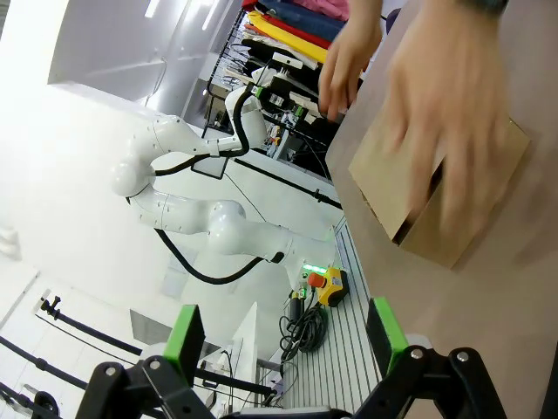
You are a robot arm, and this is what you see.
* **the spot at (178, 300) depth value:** 2.43 metres
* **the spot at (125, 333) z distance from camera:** 2.42 metres
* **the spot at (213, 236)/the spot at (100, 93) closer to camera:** The spot at (213, 236)
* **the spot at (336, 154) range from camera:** 0.89 metres
